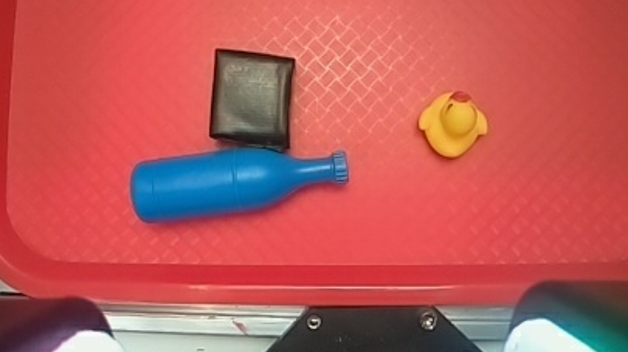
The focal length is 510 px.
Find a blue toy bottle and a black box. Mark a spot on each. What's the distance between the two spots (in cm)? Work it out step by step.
Blue toy bottle: at (227, 182), depth: about 26.2 cm
Black box: at (253, 100), depth: about 27.3 cm
Gap across the image: about 4.5 cm
Depth gap = 27.3 - 26.2 = 1.1 cm
Total distance = sqrt(gap across the image^2 + depth gap^2) = sqrt(4.5^2 + 1.1^2) = 4.6 cm
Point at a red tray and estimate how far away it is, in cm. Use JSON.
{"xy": [338, 276], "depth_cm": 27.2}
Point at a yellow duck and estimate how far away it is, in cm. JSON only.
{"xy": [452, 124], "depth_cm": 26.7}
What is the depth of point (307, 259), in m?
0.28
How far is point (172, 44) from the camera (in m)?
0.30
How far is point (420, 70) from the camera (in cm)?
28.9
